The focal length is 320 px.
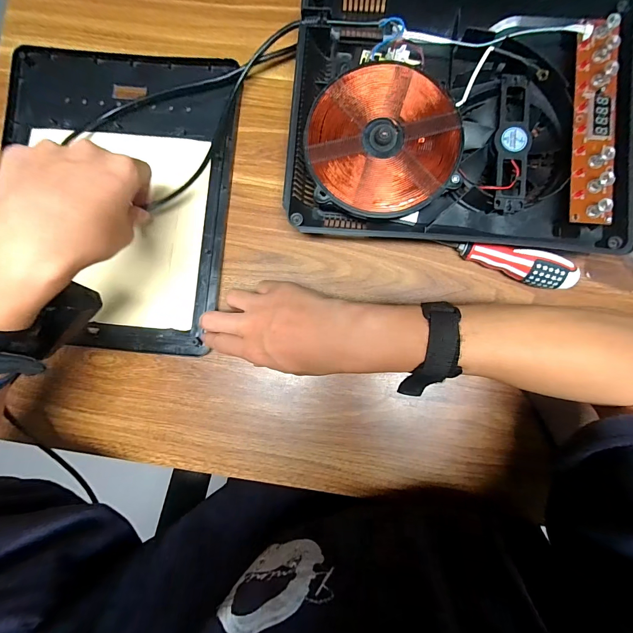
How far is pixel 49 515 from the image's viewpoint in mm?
260

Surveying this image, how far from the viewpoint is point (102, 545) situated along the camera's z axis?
27.3 cm

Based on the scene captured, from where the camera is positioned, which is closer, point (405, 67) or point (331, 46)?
point (405, 67)

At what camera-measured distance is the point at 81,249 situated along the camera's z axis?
0.707ft

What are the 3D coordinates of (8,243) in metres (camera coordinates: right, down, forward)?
(-0.185, -0.044, 0.194)

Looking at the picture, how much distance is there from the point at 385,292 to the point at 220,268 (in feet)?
0.63

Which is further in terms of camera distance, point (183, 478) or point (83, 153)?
point (183, 478)

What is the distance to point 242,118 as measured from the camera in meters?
0.38

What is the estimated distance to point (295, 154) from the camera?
0.33 meters

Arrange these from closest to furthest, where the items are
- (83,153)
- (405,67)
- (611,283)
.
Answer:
(83,153), (405,67), (611,283)

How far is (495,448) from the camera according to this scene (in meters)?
0.35

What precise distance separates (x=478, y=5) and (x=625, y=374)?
0.39 meters

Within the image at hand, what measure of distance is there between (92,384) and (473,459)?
0.44 meters

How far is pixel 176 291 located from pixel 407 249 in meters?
0.27

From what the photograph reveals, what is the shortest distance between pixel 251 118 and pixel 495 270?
1.101 ft

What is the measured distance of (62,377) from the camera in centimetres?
37.8

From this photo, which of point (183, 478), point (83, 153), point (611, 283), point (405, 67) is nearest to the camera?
point (83, 153)

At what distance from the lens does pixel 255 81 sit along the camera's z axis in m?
0.39

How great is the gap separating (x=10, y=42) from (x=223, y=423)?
1.745 ft

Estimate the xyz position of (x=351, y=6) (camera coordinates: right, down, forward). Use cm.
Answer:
(3.9, -34.9, 35.7)

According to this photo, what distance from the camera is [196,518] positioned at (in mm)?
324

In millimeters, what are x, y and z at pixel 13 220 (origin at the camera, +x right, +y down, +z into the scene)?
(-185, -59, 197)
